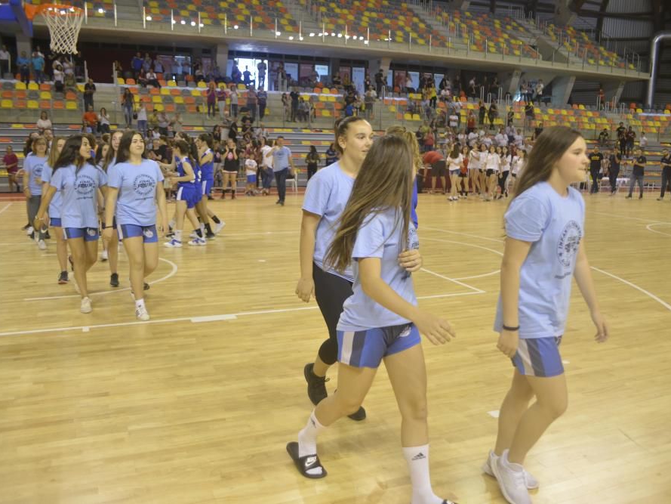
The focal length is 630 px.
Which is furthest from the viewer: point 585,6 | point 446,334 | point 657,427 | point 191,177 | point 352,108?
point 585,6

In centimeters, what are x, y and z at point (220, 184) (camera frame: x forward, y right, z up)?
(2114, -382, 224)

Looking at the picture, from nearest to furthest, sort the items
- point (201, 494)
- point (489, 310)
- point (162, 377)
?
point (201, 494), point (162, 377), point (489, 310)

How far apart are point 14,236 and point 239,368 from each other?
8.29 meters

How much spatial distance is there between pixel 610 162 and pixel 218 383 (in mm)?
23754

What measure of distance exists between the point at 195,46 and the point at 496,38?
653 inches

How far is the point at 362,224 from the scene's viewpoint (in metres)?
2.58

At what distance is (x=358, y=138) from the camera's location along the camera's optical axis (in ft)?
11.7

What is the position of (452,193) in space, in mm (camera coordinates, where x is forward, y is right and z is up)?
(18927, 3497, 1759)

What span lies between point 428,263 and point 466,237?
2662 millimetres

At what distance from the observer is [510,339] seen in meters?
2.69

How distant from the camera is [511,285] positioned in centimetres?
266

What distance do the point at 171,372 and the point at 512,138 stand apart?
24247mm

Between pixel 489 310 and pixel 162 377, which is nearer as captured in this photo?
pixel 162 377

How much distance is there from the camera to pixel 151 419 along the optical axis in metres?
3.88

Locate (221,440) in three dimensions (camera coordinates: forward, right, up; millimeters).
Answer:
(3621, -651, -1074)

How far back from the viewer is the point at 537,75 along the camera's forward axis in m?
36.8

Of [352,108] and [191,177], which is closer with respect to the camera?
[191,177]

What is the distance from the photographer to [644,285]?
7.78 meters

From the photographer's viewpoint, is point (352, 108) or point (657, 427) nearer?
point (657, 427)

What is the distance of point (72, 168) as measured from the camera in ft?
21.8

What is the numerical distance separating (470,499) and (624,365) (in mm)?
2498

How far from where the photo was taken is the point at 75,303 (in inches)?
266
